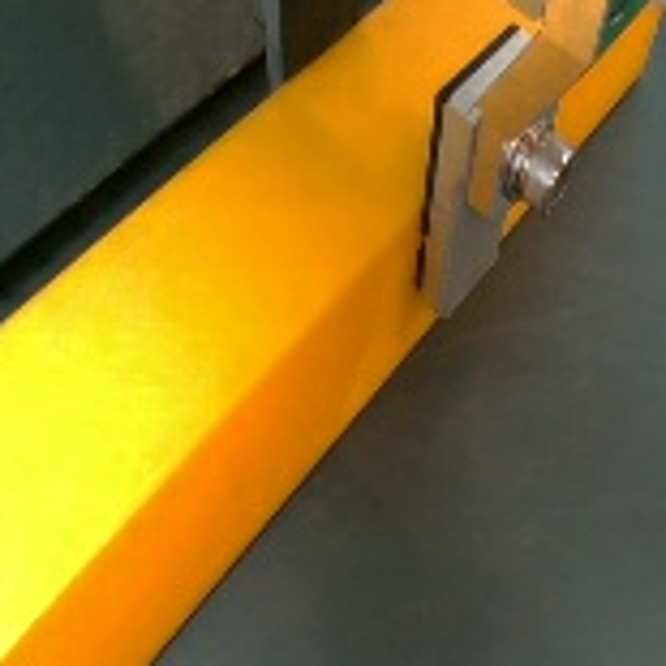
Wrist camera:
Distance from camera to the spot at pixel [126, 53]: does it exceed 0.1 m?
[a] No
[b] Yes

[b] Yes

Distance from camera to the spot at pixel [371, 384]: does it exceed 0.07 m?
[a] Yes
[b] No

[a] Yes

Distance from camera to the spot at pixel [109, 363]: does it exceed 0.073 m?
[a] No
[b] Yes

[b] Yes

